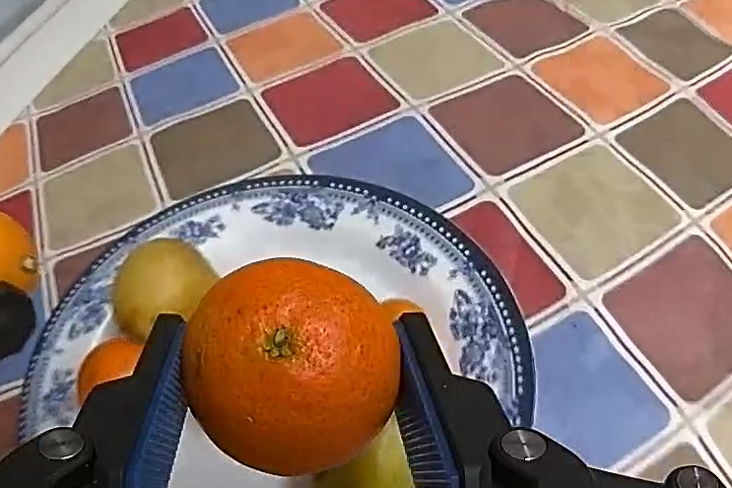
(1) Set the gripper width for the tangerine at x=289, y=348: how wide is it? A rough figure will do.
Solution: Around 38 mm across.
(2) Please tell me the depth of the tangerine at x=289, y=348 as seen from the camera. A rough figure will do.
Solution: It's 95 mm away.
